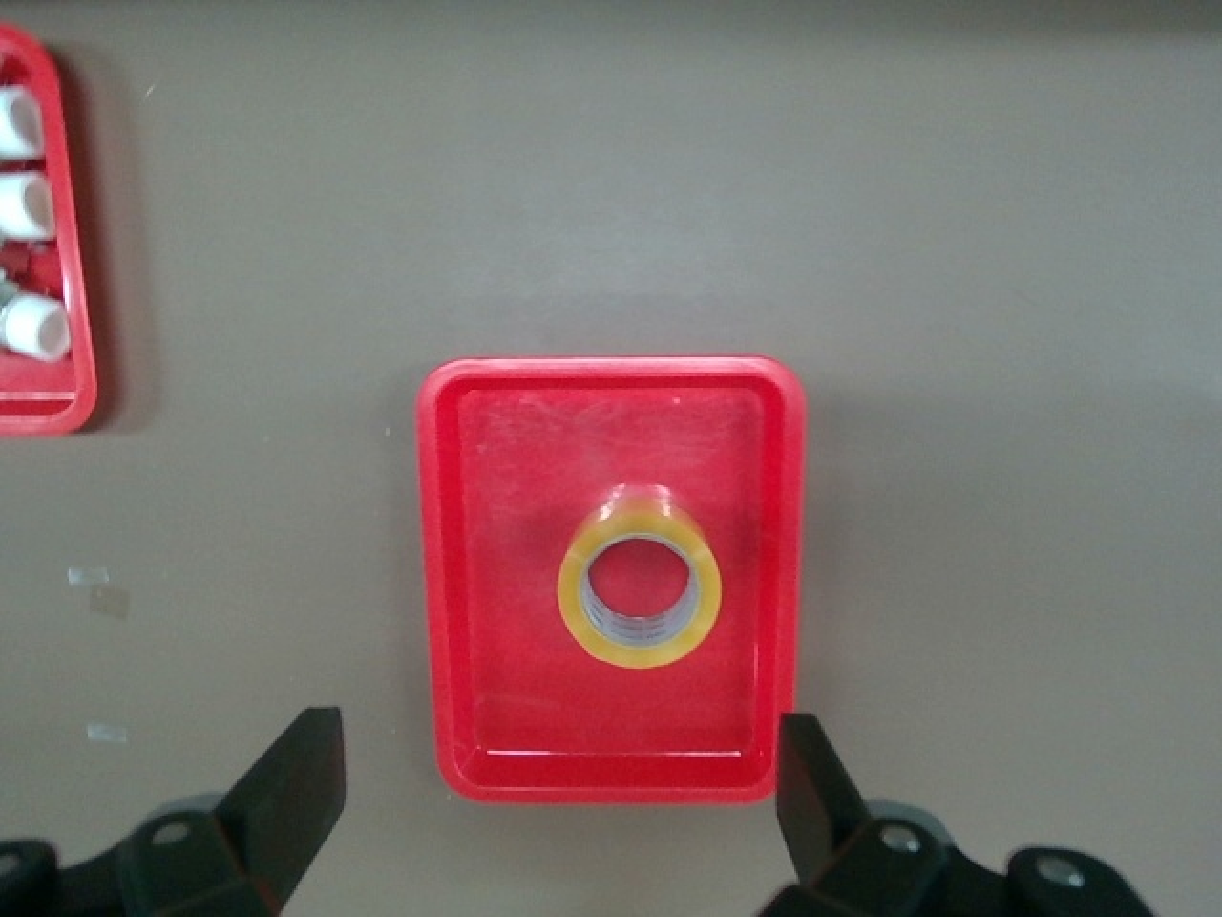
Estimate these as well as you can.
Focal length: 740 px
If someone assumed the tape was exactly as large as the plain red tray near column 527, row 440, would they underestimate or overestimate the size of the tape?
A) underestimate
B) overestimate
B) overestimate
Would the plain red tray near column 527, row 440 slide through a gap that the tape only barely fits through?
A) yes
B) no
B) no
